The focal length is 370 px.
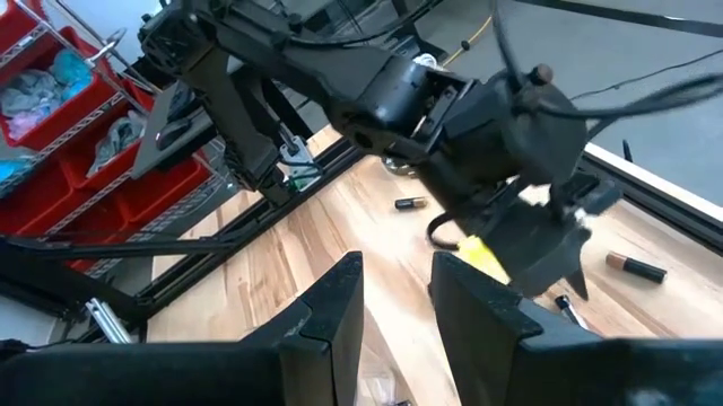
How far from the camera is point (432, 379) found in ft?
1.291

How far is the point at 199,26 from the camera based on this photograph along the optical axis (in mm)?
330

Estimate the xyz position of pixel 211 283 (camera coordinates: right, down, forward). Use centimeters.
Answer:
(-29.2, 14.9, 68.1)

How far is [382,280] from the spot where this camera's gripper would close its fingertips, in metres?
0.404

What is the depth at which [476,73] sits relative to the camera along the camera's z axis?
213.1 centimetres

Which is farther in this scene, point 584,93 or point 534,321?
point 584,93

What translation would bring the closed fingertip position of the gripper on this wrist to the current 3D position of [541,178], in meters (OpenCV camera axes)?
(0.098, -0.034, 0.121)

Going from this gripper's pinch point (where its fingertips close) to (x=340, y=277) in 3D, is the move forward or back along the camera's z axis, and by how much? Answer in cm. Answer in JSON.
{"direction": "back", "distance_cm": 2.4}

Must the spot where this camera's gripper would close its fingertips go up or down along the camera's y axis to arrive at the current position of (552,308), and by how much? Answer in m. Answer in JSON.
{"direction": "down", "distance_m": 0.090}

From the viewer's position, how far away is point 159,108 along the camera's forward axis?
52.02 inches

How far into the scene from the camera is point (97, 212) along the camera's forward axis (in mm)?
2194

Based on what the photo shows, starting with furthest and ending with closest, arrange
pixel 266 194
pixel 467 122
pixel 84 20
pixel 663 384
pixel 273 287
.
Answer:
1. pixel 84 20
2. pixel 266 194
3. pixel 273 287
4. pixel 467 122
5. pixel 663 384

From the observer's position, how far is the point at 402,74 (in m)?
0.284

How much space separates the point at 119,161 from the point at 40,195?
1.639 ft

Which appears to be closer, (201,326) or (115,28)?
(201,326)

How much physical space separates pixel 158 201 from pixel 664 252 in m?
2.483

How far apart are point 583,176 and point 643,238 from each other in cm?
13.2

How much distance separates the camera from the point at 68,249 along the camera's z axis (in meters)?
0.576

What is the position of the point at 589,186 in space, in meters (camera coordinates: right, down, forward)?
(0.182, -0.014, 0.301)

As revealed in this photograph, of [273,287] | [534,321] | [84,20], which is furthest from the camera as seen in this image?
[84,20]

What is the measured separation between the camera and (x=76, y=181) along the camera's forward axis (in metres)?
2.012

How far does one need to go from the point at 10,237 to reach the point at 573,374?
74.9 cm

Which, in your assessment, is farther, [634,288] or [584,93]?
[584,93]

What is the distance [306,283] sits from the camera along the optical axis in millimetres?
567

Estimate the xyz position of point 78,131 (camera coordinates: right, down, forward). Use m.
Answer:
(-1.513, -0.378, 1.892)

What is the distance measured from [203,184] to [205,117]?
1.442 meters

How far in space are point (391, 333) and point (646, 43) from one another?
1975 millimetres
